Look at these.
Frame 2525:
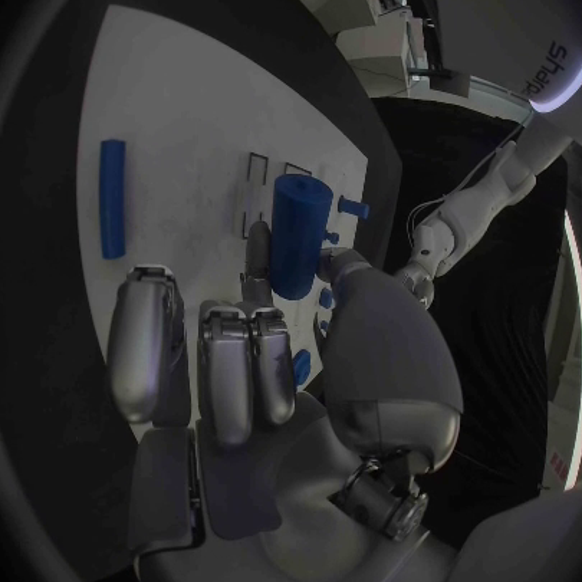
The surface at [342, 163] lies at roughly 10 inches from the camera.
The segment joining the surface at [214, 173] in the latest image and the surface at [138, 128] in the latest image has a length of 2 inches.
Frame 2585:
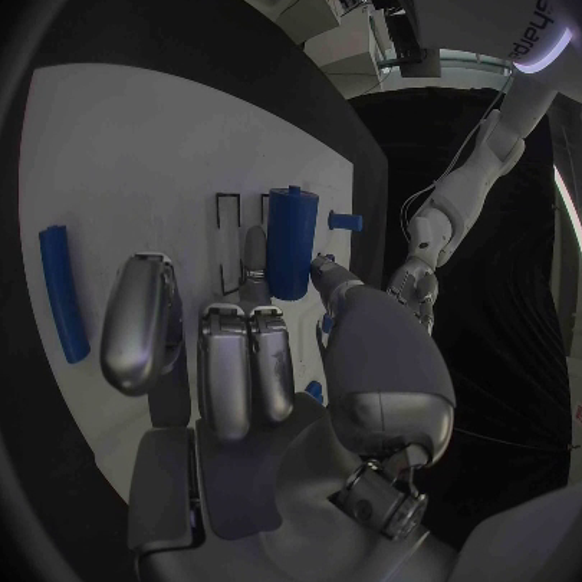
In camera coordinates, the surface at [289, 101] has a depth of 6 inches.
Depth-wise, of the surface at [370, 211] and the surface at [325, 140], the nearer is the surface at [325, 140].
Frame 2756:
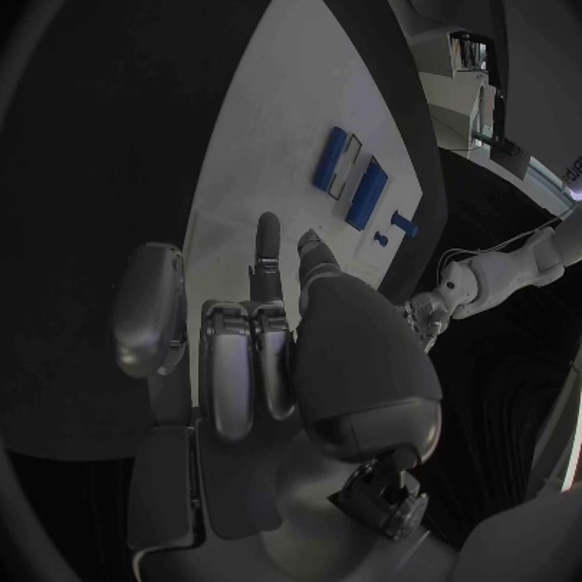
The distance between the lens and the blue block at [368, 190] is 7 inches.
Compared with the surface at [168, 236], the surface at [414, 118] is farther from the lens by 3 inches.
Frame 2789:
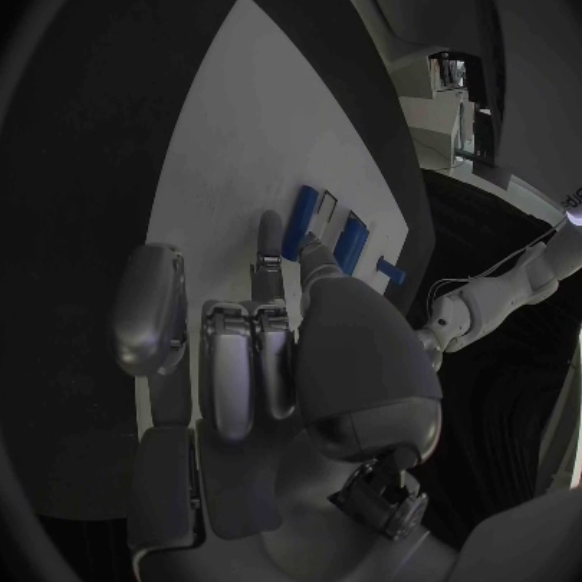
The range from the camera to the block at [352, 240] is 7 inches.
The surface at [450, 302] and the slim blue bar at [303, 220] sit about 16 inches from each other.
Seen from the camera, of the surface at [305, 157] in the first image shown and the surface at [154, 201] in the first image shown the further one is the surface at [305, 157] in the first image shown.
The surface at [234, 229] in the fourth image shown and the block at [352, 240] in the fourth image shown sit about 4 inches from each other.
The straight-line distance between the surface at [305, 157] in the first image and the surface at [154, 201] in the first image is 6 inches.
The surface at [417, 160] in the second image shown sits 37 inches from the camera.
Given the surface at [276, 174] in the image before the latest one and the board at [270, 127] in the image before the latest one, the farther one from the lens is the surface at [276, 174] in the image before the latest one.
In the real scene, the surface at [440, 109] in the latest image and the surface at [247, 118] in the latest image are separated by 63 inches, point to point.
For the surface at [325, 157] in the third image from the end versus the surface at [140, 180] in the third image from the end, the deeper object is the surface at [325, 157] in the third image from the end.
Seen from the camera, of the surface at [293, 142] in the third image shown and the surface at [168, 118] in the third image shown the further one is the surface at [293, 142] in the third image shown.
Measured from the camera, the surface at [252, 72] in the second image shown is 5 inches away.
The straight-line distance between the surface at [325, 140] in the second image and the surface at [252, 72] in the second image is 5 inches.
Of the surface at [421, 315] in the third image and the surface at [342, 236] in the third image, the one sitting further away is the surface at [421, 315] in the third image.
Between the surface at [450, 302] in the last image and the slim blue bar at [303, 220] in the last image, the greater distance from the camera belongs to the surface at [450, 302] in the last image.
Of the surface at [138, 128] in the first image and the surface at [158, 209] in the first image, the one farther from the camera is the surface at [158, 209] in the first image.
